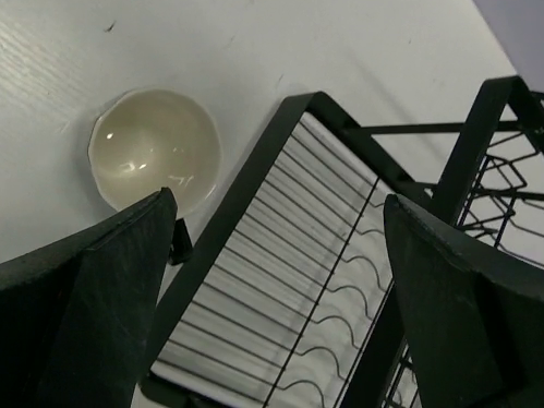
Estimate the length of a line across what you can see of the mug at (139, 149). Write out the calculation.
Actual size ≈ 7.8 cm
Edges: (90, 145), (220, 156)
Apparent size = √((220 − 90)² + (156 − 145)²) = 130 px
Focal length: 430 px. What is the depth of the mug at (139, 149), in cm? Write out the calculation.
Distance = focal length × actual size / apparent size = 430 × 7.8 / 130 = 25.8 cm
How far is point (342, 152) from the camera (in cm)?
46.9
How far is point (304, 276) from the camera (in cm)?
44.5
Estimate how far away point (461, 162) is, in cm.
22.1
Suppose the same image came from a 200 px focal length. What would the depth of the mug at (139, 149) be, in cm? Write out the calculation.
Distance = focal length × actual size / apparent size = 200 × 7.8 / 130 = 12.0 cm
